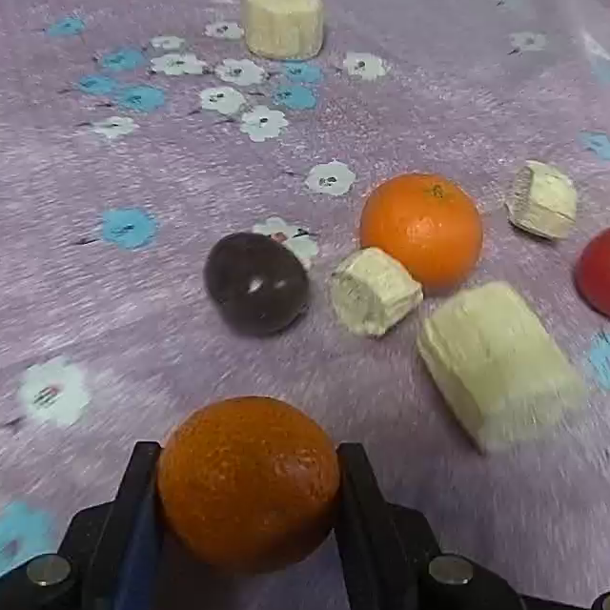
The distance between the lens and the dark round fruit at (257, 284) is 14.2 cm.
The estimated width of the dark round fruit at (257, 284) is 2.3 cm.
